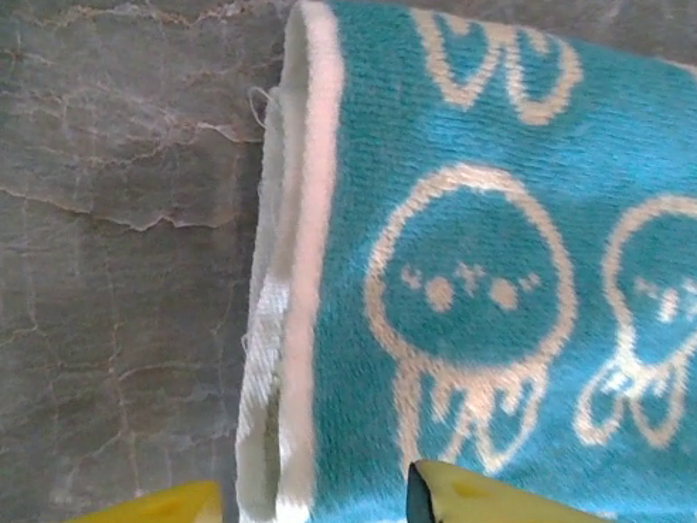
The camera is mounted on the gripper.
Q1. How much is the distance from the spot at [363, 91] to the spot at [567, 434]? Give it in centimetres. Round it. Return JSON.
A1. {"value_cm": 9}

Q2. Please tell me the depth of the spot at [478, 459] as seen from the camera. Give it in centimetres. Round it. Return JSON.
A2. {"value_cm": 12}

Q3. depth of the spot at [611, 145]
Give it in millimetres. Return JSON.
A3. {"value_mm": 128}

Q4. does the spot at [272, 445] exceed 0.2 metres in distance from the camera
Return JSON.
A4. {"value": false}

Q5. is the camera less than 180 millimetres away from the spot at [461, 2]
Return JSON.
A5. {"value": true}

